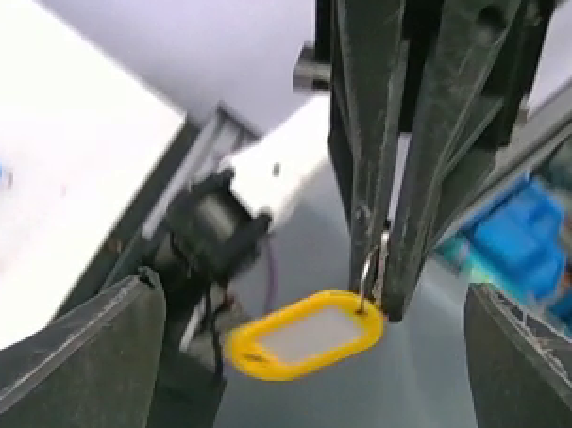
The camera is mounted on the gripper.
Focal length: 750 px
Guess how far the surface at [476, 313] is from the lens. [inches] Measured from the camera, the surface at [476, 313] is 5.3 in away.
Checking: how far is the surface at [361, 23] from my camera right now? [inches] The depth of the surface at [361, 23] is 7.6 in.
The surface at [491, 225]: less than 30 in from camera? Yes or no? no
